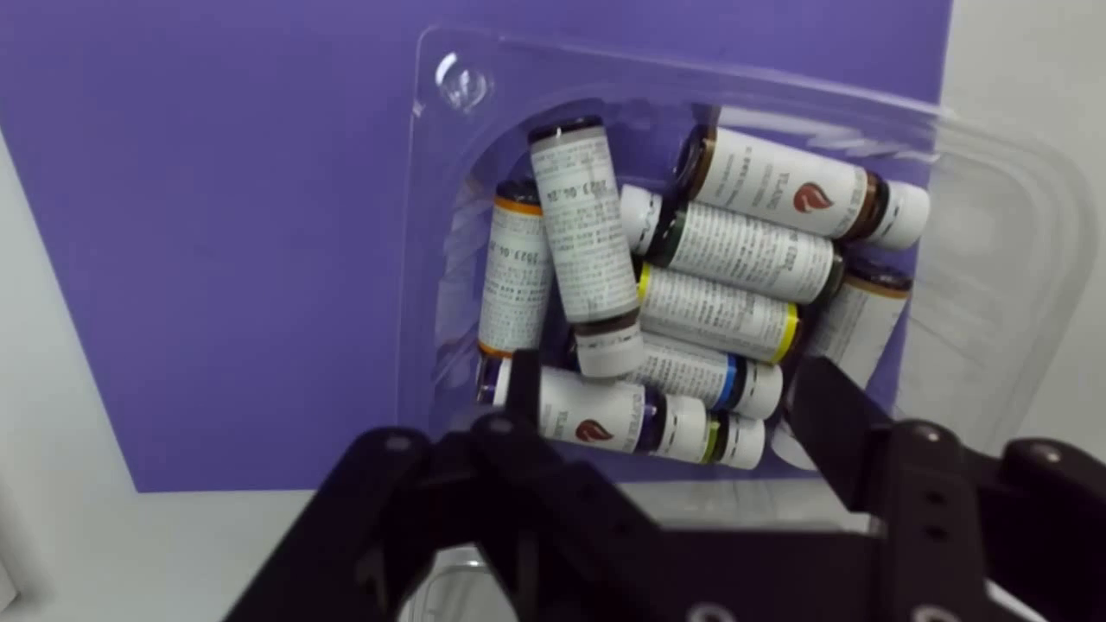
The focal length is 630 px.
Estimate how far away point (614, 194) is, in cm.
18.6
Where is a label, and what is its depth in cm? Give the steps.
Pixel: (570, 156)
Opposite edges: (565, 134), (605, 318)
Apparent size = √((605 − 565)² + (318 − 134)²) = 188 px
Real size ≈ 5.4 cm
Depth = focal length × real size ÷ apparent size = 630 × 5.4 ÷ 188 = 18.1 cm
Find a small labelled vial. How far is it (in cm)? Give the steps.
Pixel: (750, 175)
Opposite edges: (792, 227), (813, 153)
Apparent size = √((813 − 792)² + (227 − 153)²) = 77 px
Real size ≈ 2.3 cm
Depth = focal length × real size ÷ apparent size = 630 × 2.3 ÷ 77 = 18.8 cm
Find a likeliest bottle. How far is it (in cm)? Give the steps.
Pixel: (612, 415)
Opposite edges: (645, 453), (656, 390)
Apparent size = √((656 − 645)² + (453 − 390)²) = 64 px
Real size ≈ 2.2 cm
Depth = focal length × real size ÷ apparent size = 630 × 2.2 ÷ 64 = 21.7 cm
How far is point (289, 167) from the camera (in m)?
0.225
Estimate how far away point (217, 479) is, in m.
0.280
